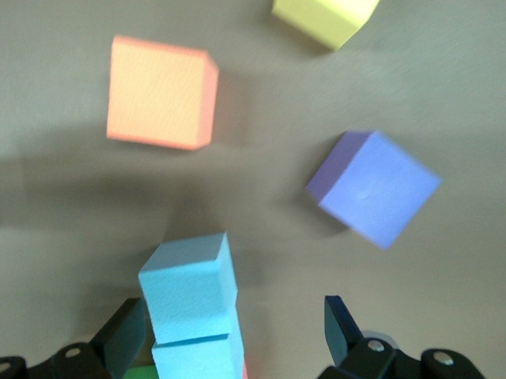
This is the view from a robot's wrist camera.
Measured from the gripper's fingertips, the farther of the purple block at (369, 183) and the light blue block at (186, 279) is the purple block.
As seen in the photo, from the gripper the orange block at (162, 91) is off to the left.
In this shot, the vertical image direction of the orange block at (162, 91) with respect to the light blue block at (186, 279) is up.
